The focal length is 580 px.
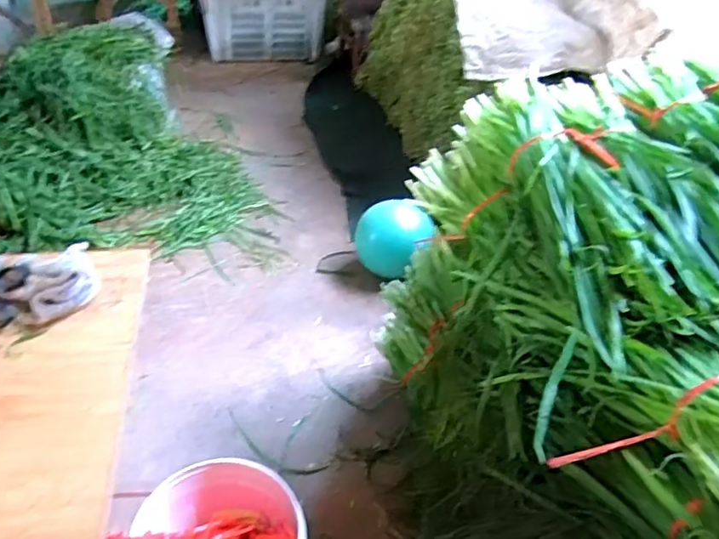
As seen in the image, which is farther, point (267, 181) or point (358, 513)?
point (267, 181)

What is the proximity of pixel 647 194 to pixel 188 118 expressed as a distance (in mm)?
2325

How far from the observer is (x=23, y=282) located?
2.129 feet

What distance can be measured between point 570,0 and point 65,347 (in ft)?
6.672

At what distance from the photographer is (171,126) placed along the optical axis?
2208 mm

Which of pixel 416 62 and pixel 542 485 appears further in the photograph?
pixel 416 62

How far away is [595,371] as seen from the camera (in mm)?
549

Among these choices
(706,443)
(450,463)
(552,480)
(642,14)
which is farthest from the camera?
(642,14)

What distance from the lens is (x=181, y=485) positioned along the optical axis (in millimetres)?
921

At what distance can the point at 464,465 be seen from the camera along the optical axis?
0.864 meters

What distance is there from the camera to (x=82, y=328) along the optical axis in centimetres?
63.1

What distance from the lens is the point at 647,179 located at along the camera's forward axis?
696mm

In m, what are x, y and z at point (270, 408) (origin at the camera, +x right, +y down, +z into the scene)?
(-0.195, 0.302, 1.245)

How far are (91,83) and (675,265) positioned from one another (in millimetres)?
1924

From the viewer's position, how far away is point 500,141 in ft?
2.684

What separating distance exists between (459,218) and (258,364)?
68.8 centimetres

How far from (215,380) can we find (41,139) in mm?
1105

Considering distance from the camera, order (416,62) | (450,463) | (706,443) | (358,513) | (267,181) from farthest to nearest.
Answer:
(416,62)
(267,181)
(358,513)
(450,463)
(706,443)

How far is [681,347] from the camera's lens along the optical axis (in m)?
0.535

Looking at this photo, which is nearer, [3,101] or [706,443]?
[706,443]

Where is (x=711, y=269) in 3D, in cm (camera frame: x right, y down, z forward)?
(33.7, 0.0, 57.3)

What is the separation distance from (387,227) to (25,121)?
126.1cm

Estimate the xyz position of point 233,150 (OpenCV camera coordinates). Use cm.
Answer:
(-51.0, -47.9, 230.8)
